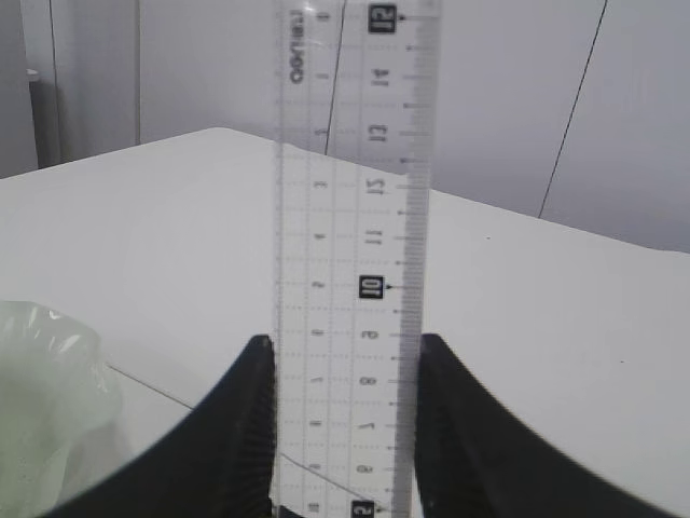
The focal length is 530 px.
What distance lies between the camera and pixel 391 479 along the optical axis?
10.5 cm

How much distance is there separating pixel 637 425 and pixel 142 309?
40.6cm

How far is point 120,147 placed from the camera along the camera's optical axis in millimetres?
1282

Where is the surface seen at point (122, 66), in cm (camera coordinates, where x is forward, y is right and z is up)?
(118.0, -49.8, 38.1)

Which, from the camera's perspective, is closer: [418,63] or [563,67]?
[418,63]

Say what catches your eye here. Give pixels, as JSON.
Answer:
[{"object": "clear ruler", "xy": [355, 260]}]

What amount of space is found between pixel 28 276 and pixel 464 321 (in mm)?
403

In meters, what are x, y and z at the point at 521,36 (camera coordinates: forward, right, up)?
(0.798, 0.261, 0.303)

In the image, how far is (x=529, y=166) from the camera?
857 mm

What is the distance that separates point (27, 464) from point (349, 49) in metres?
0.323

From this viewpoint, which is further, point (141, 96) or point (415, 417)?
point (141, 96)

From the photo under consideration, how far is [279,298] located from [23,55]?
1.387 m

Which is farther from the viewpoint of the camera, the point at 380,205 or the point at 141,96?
the point at 141,96

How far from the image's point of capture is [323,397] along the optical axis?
0.101m

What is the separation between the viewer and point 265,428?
0.096m

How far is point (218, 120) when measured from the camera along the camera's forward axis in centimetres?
108.0

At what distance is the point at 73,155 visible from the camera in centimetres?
143.9

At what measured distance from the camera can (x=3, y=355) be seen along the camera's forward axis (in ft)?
1.134
